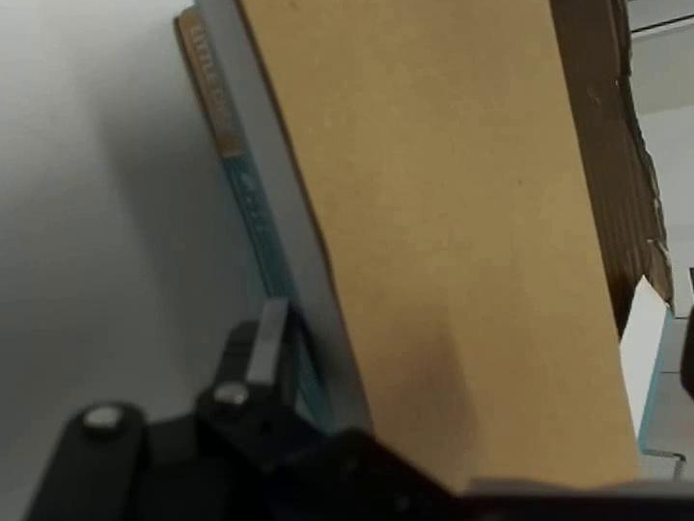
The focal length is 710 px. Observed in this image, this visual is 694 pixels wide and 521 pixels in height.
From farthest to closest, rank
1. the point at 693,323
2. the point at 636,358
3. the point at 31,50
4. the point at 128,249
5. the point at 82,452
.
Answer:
the point at 636,358 > the point at 128,249 > the point at 31,50 > the point at 693,323 > the point at 82,452

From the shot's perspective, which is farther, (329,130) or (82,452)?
(329,130)

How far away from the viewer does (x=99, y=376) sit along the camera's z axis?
0.268m

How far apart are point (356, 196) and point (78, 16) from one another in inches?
7.41

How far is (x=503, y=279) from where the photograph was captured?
0.565ft

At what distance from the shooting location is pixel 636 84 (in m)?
1.530

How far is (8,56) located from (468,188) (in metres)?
0.179

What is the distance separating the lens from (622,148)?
1.198 feet

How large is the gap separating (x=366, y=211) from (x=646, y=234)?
0.279m

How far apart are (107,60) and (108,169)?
0.045m

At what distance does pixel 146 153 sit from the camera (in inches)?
11.59

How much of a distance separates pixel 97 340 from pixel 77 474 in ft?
0.584

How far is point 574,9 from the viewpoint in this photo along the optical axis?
0.352 meters

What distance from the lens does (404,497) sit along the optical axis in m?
0.088

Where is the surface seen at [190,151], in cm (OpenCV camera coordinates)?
(-6.9, -4.9, 31.5)

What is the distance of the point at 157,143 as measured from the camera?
301mm

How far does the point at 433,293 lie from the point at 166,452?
2.72 inches

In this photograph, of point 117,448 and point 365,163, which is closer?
point 117,448

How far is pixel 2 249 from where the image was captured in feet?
0.794

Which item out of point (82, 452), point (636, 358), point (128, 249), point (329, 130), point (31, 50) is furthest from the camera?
point (636, 358)

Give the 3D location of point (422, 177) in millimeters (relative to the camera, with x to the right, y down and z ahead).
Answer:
(16, -18, 154)

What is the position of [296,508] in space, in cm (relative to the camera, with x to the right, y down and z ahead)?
(-0.7, 3.3, 9.6)

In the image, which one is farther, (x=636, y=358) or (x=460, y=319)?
(x=636, y=358)
